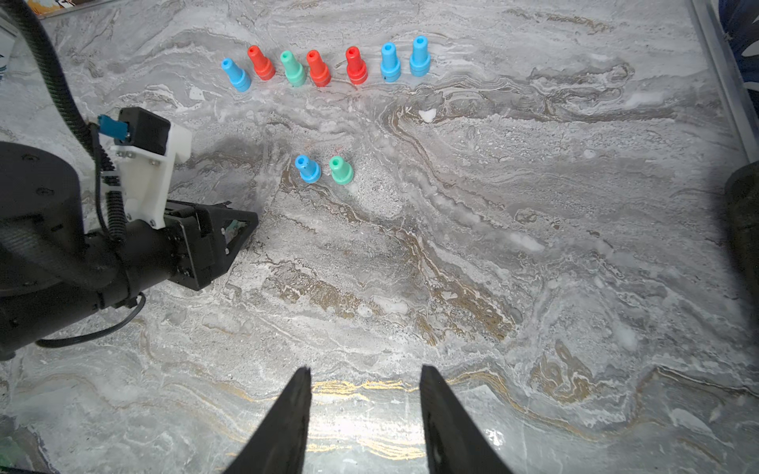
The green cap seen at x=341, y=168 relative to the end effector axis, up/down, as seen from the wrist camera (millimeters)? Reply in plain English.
Around 12 millimetres up, I think.
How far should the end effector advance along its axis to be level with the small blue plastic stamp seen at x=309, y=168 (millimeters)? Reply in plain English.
Estimated 251 millimetres.
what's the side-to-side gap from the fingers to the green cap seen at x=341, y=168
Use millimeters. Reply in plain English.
Should be 33 millimetres left.
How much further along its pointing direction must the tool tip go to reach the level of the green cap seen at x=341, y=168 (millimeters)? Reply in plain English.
Close to 239 millimetres.
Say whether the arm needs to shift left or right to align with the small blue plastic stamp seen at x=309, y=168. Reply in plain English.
Left, as far as I can tell.
